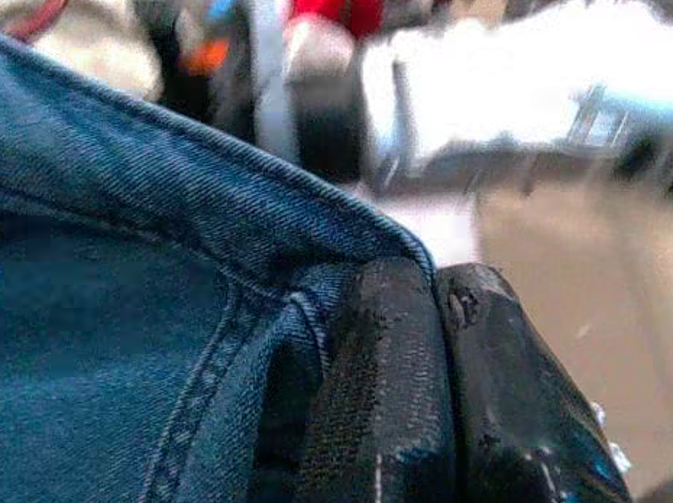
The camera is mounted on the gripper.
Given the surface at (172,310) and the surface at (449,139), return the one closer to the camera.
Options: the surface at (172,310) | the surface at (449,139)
the surface at (172,310)
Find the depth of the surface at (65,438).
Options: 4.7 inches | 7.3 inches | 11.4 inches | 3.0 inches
4.7 inches
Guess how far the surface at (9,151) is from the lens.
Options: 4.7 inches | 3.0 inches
4.7 inches
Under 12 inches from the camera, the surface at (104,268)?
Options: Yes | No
Yes
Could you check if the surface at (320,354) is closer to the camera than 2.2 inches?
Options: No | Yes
No
